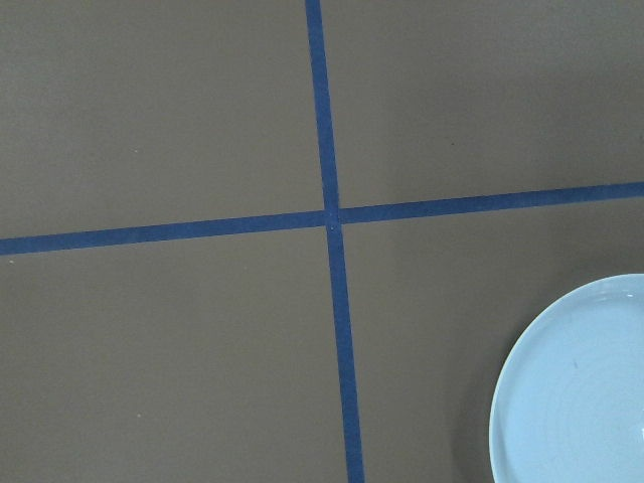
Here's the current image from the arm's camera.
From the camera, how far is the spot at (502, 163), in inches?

12 inches.

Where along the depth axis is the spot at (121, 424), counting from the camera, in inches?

12 inches.

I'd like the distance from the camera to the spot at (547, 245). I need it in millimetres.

309 millimetres.

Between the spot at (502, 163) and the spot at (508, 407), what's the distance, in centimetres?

16 centimetres.

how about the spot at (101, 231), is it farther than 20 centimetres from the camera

Yes.

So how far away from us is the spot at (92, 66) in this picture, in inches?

12 inches.

